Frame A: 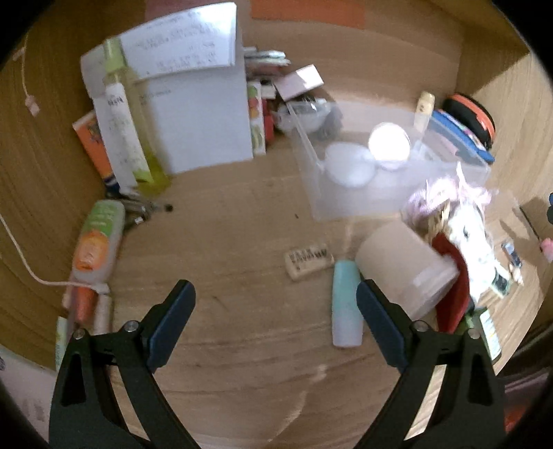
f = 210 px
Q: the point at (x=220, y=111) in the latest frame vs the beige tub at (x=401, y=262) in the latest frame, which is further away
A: the point at (x=220, y=111) in the latest frame
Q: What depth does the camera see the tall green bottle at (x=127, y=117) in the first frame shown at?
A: The depth is 17.6 centimetres.
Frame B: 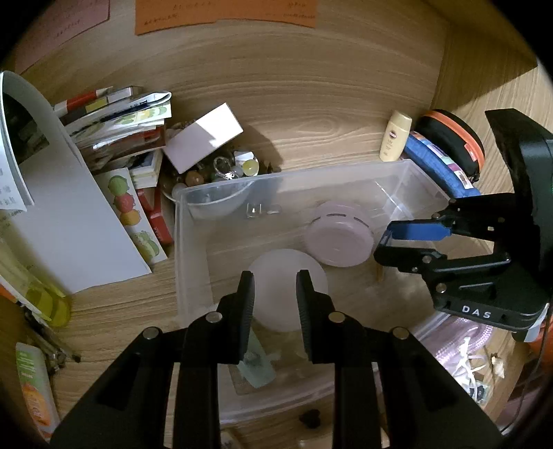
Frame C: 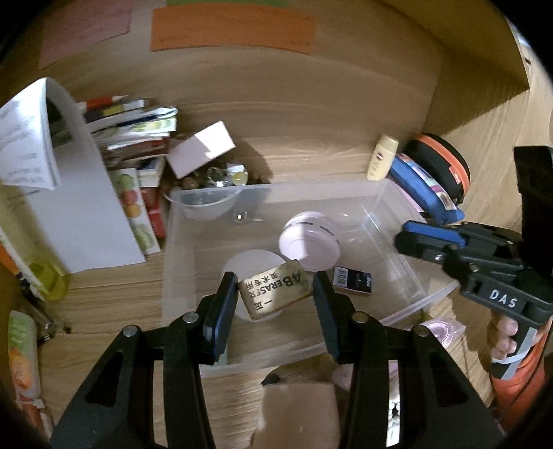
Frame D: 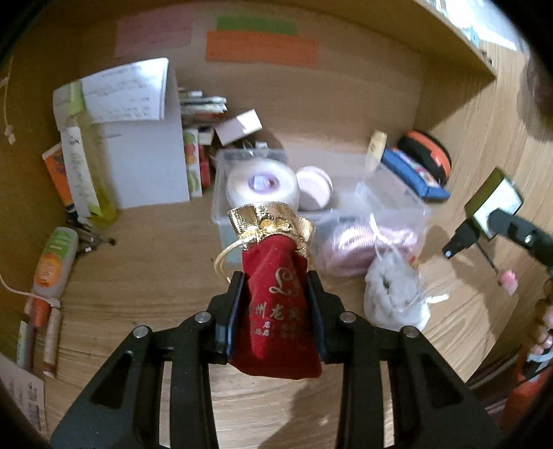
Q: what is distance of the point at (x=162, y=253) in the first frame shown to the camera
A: Roughly 21.4 centimetres.
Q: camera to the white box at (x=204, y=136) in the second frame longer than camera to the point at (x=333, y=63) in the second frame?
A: no
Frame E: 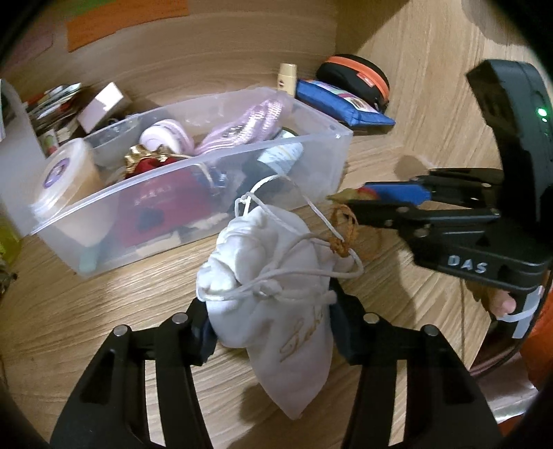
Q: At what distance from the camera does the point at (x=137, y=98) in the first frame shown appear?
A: It's about 17.5 centimetres away.
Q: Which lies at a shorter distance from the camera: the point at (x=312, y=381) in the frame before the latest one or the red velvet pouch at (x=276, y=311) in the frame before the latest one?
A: The red velvet pouch at (x=276, y=311) in the frame before the latest one is closest.
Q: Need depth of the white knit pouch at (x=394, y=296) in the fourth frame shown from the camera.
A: Roughly 14.7 centimetres.
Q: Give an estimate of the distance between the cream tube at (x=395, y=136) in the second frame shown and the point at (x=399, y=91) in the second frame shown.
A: Around 9.2 centimetres, point to point.
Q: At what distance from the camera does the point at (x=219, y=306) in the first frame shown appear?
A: Roughly 17.5 centimetres from the viewpoint.
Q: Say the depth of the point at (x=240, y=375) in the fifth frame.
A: Around 10.1 centimetres.
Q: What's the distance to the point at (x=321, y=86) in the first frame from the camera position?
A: Looks like 32.0 centimetres.
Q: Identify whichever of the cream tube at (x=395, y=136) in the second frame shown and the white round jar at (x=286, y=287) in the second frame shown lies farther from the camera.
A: The cream tube is more distant.
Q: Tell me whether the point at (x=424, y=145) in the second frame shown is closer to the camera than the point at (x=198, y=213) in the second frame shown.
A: no
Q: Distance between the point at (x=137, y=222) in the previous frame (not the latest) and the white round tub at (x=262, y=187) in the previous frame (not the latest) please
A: Roughly 20.7 centimetres.
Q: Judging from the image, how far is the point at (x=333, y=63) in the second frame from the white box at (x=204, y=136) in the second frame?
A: I'd say 20.4 centimetres.
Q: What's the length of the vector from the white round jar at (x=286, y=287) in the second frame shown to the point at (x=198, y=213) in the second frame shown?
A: Somewhere around 10.3 centimetres.
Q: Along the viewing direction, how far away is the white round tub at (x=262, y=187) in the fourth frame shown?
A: It's 18.9 centimetres away.
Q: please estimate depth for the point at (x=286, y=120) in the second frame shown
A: Depth: 26.4 centimetres.
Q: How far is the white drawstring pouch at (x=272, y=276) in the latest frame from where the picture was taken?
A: About 8.1 centimetres.
